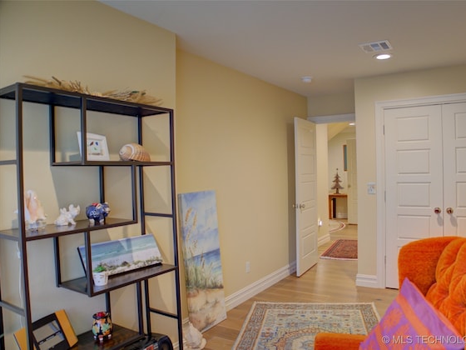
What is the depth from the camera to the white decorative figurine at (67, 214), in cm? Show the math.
Edges: (54, 223), (79, 205)
True size across the line of sight: about 15.8 cm
Size in the image = sqrt((79 - 54)^2 + (223 - 205)^2) = 31 px
Focal length: about 360 px
Distance from the camera = focal length * true size / size in the image = 360 * 15.8 / 31 = 183.5 cm
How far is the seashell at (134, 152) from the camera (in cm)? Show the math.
Edges: (118, 153), (149, 155)
True size across the line of sight: about 17.7 cm
Size in the image = sqrt((149 - 118)^2 + (155 - 153)^2) = 31 px
Distance from the camera = focal length * true size / size in the image = 360 * 17.7 / 31 = 205.5 cm
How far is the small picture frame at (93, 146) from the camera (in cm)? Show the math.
Edges: (78, 146), (107, 146)
True size across the line of sight: about 15.8 cm
Size in the image = 107 - 78 = 29 px
Distance from the camera = focal length * true size / size in the image = 360 * 15.8 / 29 = 196.1 cm
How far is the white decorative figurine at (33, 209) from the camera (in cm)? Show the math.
Edges: (30, 189), (36, 228)
True size across the line of sight: about 18.7 cm
Size in the image = sqrt((36 - 30)^2 + (228 - 189)^2) = 39 px
Distance from the camera = focal length * true size / size in the image = 360 * 18.7 / 39 = 172.6 cm
